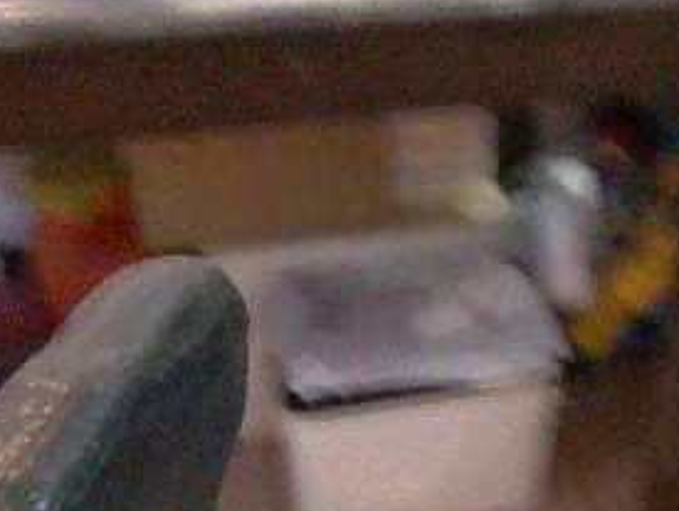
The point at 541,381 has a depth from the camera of 107 centimeters.
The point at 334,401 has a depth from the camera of 107 centimeters.
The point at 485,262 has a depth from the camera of 120 centimeters.
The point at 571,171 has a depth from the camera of 121 centimeters.
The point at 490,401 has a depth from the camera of 108 centimeters.
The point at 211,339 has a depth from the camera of 9 centimeters.
